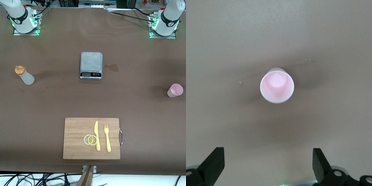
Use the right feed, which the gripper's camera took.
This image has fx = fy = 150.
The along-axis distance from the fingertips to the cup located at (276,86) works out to 256 millimeters.
